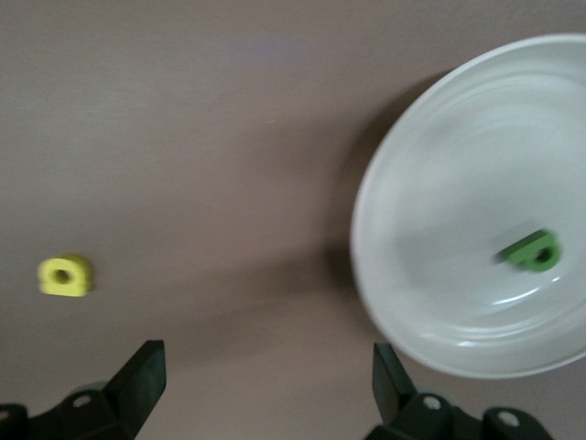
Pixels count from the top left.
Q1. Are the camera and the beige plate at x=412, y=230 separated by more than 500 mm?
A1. no

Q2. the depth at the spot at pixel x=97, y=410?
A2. 9.9 cm

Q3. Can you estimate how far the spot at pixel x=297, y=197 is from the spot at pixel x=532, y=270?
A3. 15.5 cm

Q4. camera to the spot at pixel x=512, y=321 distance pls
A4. 23.4 cm

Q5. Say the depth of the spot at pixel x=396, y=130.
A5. 17.8 cm

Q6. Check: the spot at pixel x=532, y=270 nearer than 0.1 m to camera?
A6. no

